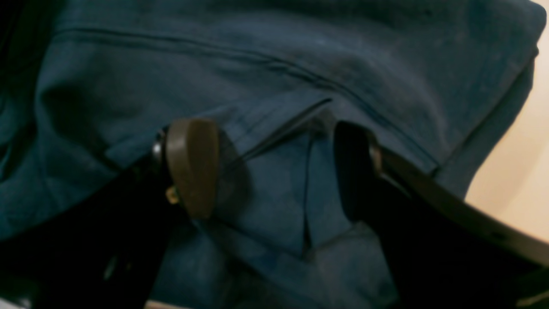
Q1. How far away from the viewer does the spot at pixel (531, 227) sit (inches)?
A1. Approx. 6.2 in.

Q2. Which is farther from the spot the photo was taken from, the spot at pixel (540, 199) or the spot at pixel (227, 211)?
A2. The spot at pixel (540, 199).

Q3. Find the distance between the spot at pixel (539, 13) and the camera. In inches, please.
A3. Approx. 3.7 in.

